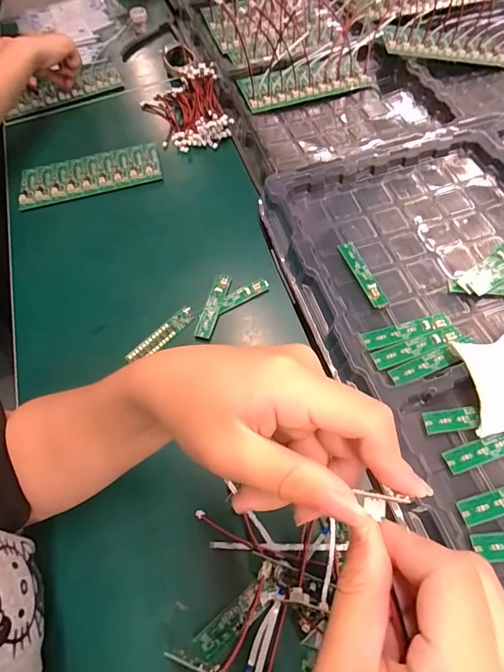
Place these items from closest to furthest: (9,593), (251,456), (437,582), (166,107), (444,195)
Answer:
(437,582), (251,456), (9,593), (444,195), (166,107)

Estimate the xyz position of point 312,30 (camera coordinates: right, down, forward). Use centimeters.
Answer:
(10.9, -54.7, 68.4)

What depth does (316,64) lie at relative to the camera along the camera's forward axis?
1.868 feet

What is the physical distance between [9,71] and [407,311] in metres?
0.56

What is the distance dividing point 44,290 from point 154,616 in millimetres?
478

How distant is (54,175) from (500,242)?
57.2cm

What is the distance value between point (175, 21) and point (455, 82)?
514 mm

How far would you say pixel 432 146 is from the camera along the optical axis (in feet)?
1.48

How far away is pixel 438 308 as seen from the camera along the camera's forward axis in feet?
1.23

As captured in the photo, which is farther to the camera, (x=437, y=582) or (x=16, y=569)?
(x=16, y=569)

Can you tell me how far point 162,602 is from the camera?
0.31 meters

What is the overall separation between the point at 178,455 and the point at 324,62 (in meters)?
0.58

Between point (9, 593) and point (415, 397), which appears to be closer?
point (9, 593)

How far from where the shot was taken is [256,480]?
0.15 meters

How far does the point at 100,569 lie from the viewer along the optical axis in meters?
0.33

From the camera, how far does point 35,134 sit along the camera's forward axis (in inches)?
24.61

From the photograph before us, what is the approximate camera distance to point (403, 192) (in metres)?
0.44

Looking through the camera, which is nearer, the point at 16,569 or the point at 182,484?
the point at 16,569

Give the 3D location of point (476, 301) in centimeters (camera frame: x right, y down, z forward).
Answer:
(21.9, -3.4, 37.3)

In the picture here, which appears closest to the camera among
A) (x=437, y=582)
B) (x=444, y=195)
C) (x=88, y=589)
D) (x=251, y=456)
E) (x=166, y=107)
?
(x=437, y=582)

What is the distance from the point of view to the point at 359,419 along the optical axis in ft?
0.45

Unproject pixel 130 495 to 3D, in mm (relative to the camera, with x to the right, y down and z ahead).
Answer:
(-112, 146, 352)

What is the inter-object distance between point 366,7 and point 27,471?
0.85 meters
